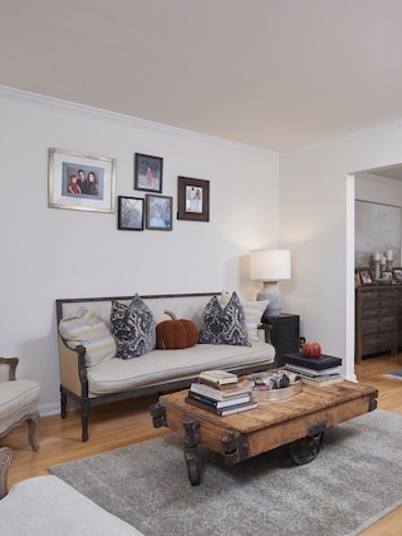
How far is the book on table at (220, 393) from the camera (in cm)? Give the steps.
Opposite edges: (189, 390), (251, 393)
Physical span ≈ 34.6 cm
Span in the image = √((251 - 189)² + (393 - 390)²) = 62 px
Focal length ≈ 440 px
Depth = focal length · physical span / span in the image = 440 · 34.6 / 62 = 245.5 cm
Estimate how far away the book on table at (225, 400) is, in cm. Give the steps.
Opposite edges: (188, 399), (253, 401)
Physical span ≈ 36.0 cm
Span in the image = √((253 - 188)² + (401 - 399)²) = 65 px
Depth = focal length · physical span / span in the image = 440 · 36.0 / 65 = 243.7 cm
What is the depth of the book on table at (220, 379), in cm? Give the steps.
Opposite edges: (198, 378), (238, 378)
Physical span ≈ 22.9 cm
Span in the image = 238 - 198 = 40 px
Depth = focal length · physical span / span in the image = 440 · 22.9 / 40 = 251.9 cm
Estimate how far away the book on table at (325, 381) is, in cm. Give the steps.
Opposite edges: (302, 381), (343, 380)
Physical span ≈ 27.4 cm
Span in the image = √((343 - 302)² + (381 - 380)²) = 41 px
Depth = focal length · physical span / span in the image = 440 · 27.4 / 41 = 294.0 cm
